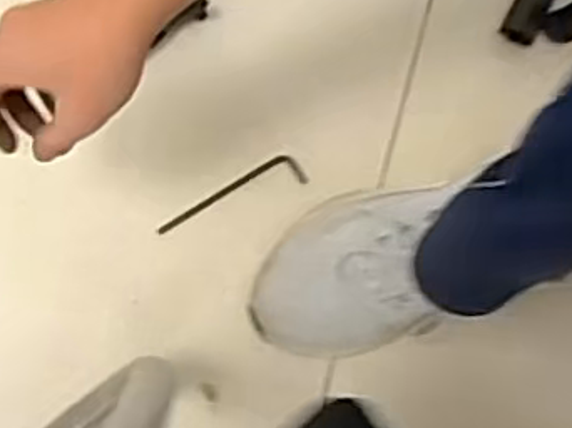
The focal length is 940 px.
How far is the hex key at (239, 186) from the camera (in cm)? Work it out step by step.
Edges: (157, 230), (307, 174)
True span ~ 12.6 cm
Apparent span = sqrt((307 - 157)**2 + (230 - 174)**2) = 160 px
Distance from the camera = focal length * true span / apparent span = 940 * 12.6 / 160 = 74.0 cm
